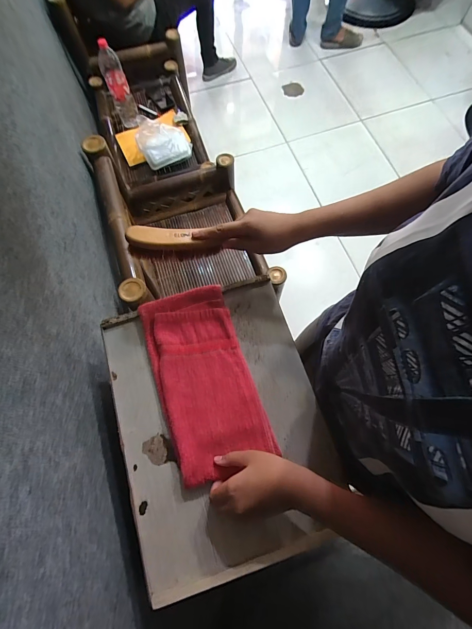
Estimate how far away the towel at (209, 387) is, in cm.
46.7
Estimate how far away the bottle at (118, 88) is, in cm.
124.7
